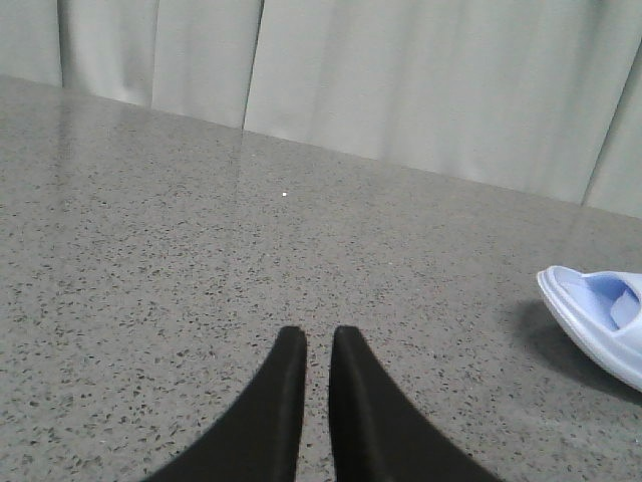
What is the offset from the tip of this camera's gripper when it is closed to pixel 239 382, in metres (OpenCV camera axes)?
(-0.037, 0.041, 0.112)

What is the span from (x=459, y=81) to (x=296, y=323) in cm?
43.2

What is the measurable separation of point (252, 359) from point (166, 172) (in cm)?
25.9

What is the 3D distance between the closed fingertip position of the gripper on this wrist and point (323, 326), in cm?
16.6

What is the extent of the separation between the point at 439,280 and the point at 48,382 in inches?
10.01

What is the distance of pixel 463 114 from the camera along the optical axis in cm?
61.2

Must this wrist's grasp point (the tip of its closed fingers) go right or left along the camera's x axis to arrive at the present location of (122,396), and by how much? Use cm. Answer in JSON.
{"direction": "left", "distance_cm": 8.2}

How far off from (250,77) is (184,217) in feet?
0.988

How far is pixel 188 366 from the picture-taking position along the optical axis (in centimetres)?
23.1

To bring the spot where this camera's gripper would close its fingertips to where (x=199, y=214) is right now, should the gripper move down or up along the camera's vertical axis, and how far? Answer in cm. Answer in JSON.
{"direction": "up", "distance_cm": 3.8}

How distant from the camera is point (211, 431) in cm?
7.2

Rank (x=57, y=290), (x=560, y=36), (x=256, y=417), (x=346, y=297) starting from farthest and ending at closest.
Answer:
(x=560, y=36) → (x=346, y=297) → (x=57, y=290) → (x=256, y=417)

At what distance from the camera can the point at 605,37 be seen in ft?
1.833

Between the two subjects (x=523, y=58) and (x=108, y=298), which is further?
(x=523, y=58)

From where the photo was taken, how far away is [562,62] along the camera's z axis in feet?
1.878

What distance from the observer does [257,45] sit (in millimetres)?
602

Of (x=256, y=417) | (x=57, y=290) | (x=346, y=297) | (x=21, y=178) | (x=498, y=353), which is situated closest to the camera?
(x=256, y=417)

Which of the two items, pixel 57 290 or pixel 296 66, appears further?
pixel 296 66

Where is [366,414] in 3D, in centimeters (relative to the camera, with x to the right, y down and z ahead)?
(0.7, 3.0, 7.8)

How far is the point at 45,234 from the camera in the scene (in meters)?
0.312

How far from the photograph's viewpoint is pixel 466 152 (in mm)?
628

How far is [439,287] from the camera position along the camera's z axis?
1.157 feet

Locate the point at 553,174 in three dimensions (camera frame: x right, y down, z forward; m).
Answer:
(0.291, -0.059, 0.626)

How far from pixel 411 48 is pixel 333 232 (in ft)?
0.981

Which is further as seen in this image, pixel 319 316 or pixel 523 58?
pixel 523 58

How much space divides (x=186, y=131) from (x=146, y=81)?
0.368ft

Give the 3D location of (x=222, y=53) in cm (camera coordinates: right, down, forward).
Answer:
(-12.2, -20.5, 60.9)
